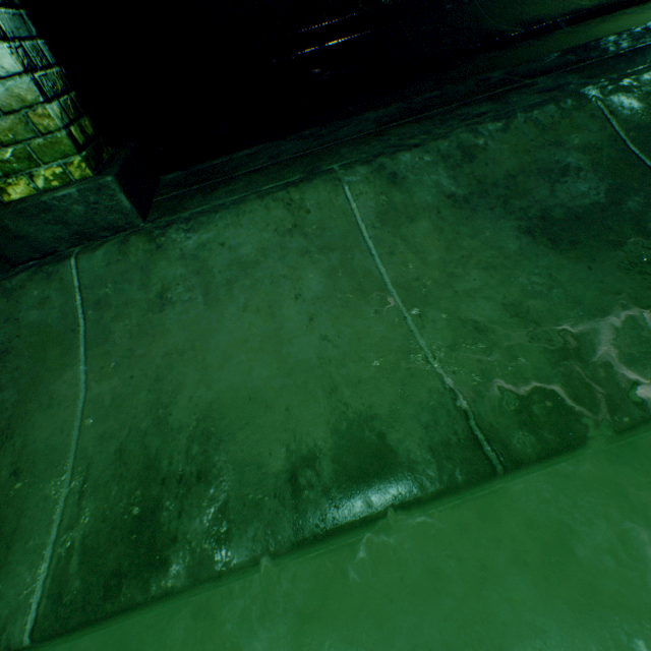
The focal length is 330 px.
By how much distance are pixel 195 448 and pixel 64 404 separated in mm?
604

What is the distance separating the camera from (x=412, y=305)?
4.02 feet

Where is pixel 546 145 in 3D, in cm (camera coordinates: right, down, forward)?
(100, -81, 147)

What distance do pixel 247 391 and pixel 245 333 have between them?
0.25 m

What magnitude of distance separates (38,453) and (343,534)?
1083mm

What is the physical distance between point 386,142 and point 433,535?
166cm

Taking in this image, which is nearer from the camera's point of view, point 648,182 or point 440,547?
point 440,547

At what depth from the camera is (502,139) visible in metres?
1.49

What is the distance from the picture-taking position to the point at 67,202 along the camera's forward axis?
1385 mm

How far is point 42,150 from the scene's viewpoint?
52.5 inches

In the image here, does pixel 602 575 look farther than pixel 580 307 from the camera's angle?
No

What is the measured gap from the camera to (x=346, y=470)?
912 mm

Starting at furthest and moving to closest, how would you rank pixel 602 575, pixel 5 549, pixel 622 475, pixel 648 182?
pixel 648 182, pixel 5 549, pixel 622 475, pixel 602 575

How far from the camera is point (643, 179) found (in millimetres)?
1374

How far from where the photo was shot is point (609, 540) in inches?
31.4

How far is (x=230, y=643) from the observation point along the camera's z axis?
0.81 m

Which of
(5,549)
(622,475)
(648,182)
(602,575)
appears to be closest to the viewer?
(602,575)

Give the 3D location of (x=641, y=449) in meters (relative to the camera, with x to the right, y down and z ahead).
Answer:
(0.89, 0.35, 0.92)

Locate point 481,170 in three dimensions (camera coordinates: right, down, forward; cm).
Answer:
(70, -69, 146)

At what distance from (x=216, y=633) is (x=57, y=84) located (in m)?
2.08

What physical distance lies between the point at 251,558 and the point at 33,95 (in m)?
1.76

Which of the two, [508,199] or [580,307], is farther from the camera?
[508,199]

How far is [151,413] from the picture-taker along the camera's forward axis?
1146mm
